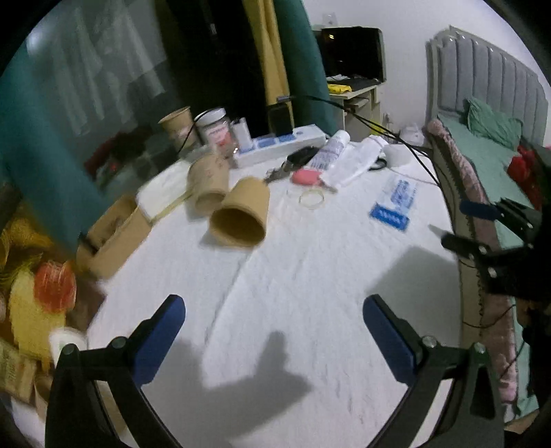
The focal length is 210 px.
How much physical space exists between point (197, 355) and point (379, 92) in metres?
1.661

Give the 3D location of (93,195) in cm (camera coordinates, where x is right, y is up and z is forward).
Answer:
(-34.8, 7.6, 29.6)

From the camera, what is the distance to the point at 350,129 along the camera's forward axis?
4.041 ft

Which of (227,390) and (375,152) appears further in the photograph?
(375,152)

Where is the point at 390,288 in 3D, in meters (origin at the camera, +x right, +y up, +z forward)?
(0.123, -0.056, 0.191)

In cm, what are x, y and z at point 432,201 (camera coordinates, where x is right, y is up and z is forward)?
(24.1, 5.1, 25.1)

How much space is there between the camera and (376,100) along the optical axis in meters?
1.093

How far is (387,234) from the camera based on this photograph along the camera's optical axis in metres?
0.234

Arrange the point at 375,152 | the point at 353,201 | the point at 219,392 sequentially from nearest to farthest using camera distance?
the point at 219,392 → the point at 353,201 → the point at 375,152

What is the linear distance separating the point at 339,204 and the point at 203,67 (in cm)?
90.8

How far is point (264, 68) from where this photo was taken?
599mm

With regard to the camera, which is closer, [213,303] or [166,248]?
[213,303]

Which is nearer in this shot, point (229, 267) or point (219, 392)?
point (219, 392)

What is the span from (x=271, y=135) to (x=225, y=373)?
43.0 centimetres

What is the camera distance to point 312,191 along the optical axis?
312 mm

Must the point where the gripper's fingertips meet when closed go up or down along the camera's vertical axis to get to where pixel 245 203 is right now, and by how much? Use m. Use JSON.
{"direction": "up", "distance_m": 0.069}

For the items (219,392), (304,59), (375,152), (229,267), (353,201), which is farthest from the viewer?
(304,59)

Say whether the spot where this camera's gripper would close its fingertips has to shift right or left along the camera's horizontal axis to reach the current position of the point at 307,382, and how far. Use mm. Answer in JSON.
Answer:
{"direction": "right", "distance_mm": 31}

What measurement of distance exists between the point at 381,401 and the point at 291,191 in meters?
0.299

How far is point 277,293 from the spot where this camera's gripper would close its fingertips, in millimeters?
93

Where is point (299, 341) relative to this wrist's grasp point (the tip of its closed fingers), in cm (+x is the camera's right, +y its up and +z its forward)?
(2.6, -6.5, 4.9)

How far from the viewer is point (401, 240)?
0.224 m

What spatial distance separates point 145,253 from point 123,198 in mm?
148

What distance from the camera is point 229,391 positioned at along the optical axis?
15.7 cm

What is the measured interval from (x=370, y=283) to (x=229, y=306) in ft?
0.504

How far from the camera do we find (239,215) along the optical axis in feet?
0.926

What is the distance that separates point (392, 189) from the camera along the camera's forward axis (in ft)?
0.926
